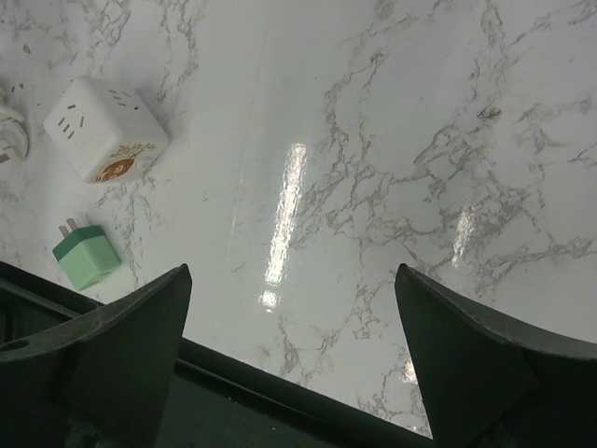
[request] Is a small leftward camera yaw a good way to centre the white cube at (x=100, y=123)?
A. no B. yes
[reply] B. yes
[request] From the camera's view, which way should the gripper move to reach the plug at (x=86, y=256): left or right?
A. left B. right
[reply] A. left
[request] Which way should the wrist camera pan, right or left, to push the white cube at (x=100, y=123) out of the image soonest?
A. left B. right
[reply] B. right
